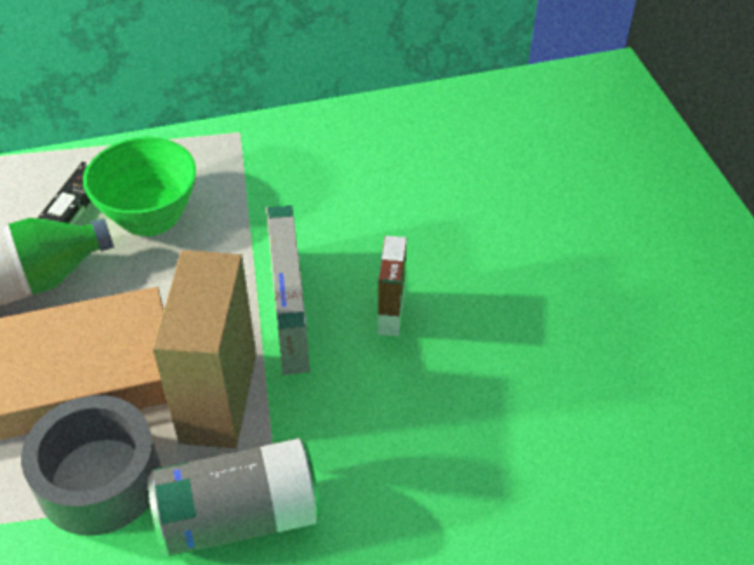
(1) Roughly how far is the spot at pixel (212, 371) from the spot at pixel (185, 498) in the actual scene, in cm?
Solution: 9.5 cm
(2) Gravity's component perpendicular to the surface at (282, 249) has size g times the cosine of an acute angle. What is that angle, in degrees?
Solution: 0 degrees
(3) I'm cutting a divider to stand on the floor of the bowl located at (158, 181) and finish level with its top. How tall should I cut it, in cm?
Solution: 4.8 cm
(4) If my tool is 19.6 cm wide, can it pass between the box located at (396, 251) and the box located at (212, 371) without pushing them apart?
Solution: No
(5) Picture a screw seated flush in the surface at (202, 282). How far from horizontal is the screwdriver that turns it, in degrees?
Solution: 90 degrees
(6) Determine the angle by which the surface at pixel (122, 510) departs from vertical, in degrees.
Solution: 0 degrees
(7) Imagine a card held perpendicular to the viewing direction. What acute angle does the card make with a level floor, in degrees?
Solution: 41 degrees
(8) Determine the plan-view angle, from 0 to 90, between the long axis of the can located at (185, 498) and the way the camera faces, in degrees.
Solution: 75 degrees
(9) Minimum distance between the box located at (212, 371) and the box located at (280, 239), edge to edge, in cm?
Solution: 2.1 cm
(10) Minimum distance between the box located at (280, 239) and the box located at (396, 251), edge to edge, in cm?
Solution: 6.5 cm
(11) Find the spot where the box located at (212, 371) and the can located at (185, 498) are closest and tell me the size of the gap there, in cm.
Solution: 3.0 cm
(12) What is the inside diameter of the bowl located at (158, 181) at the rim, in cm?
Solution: 10.2 cm
